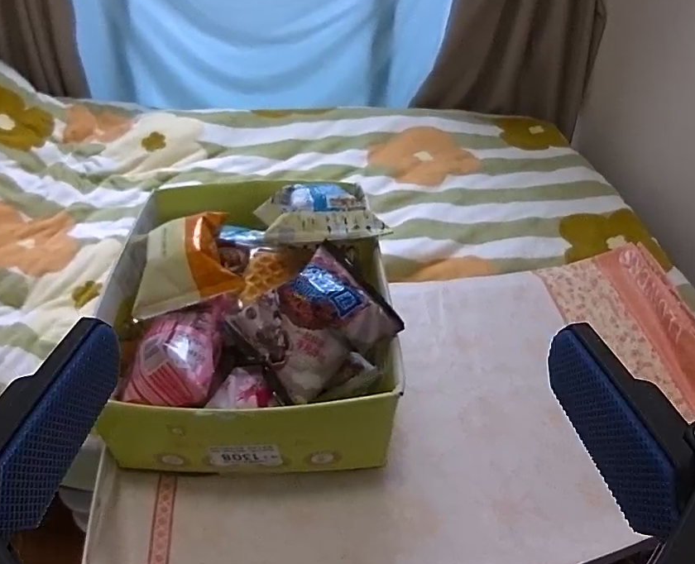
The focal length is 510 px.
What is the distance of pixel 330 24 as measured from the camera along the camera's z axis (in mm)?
1540

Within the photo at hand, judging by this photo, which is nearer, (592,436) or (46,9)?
(592,436)

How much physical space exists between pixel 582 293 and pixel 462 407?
268mm

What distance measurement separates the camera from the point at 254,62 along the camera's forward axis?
5.225ft

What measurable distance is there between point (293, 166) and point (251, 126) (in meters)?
0.220

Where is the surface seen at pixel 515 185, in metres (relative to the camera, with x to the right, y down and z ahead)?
(0.418, -0.228, 1.203)

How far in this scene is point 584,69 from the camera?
1429 millimetres

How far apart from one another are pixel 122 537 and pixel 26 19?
1.535 m

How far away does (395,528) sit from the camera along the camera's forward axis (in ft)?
1.332

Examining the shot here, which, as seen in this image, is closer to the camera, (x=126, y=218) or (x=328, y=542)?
(x=328, y=542)

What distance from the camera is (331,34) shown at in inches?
61.57

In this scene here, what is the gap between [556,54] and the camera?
1.456 m

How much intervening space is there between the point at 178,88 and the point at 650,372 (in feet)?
5.370

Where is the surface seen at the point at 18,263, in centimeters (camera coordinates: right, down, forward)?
(-63.7, -0.7, 84.9)

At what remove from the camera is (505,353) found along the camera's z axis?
1.863ft

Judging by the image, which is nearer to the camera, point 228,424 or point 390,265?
point 228,424

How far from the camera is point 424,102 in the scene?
1.581 m
